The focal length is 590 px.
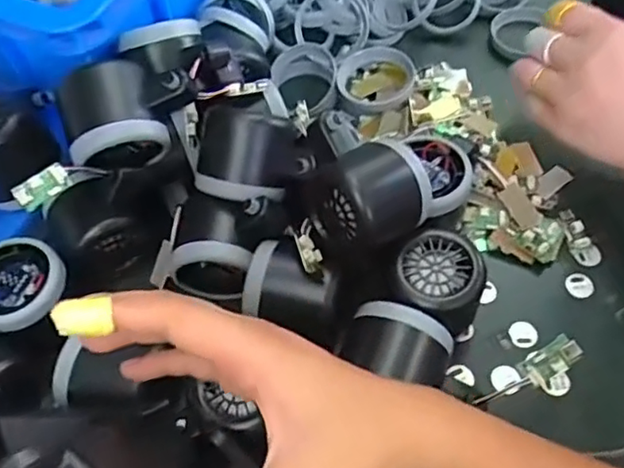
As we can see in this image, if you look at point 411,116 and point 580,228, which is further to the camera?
point 411,116

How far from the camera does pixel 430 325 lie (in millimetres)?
320

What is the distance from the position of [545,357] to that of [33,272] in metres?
0.29

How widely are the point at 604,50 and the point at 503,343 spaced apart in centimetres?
18.3

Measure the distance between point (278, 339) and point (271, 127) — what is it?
0.17 meters

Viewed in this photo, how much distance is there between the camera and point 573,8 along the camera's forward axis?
36.1cm

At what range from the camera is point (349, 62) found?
0.47 meters

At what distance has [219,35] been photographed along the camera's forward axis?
45.3cm

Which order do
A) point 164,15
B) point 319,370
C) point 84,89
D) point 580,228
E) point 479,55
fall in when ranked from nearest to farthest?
1. point 319,370
2. point 84,89
3. point 580,228
4. point 164,15
5. point 479,55

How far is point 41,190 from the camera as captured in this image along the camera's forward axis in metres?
0.33

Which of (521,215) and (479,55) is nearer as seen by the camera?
(521,215)

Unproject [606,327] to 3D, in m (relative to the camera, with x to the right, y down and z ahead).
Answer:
(0.184, 0.059, 0.369)

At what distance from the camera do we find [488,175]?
41.2cm

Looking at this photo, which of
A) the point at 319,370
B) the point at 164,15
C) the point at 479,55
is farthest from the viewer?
the point at 479,55

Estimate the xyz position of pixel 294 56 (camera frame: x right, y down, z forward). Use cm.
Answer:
(-1.4, -14.5, 48.4)

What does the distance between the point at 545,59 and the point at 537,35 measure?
20 mm

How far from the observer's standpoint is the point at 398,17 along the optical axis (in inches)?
20.50

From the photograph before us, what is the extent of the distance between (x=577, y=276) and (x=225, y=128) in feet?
0.81

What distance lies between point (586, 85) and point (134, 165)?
11.16 inches

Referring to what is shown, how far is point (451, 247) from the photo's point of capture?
0.35 metres

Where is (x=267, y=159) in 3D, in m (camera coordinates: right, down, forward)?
(-0.027, -0.046, 0.363)

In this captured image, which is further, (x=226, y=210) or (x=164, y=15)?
(x=164, y=15)

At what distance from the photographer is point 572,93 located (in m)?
0.37
